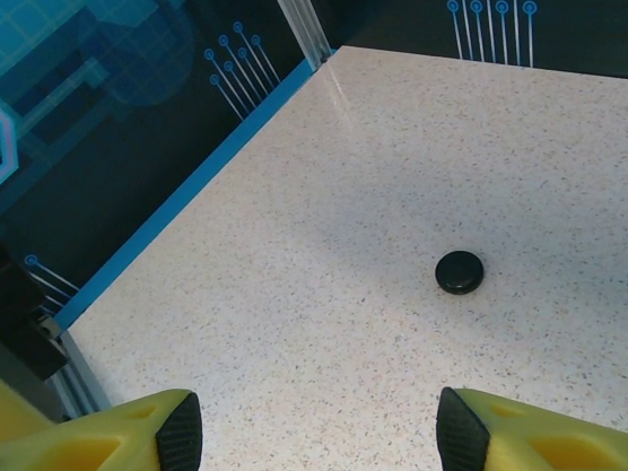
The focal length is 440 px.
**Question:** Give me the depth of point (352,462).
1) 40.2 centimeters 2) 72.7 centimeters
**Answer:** 1

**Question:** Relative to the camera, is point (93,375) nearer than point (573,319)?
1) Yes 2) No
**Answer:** 2

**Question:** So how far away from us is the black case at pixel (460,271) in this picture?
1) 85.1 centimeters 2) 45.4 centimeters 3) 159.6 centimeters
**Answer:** 2

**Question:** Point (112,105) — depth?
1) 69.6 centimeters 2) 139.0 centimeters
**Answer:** 1

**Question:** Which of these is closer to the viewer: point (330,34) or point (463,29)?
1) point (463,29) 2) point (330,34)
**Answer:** 1

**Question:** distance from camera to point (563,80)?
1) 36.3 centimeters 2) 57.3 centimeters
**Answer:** 2

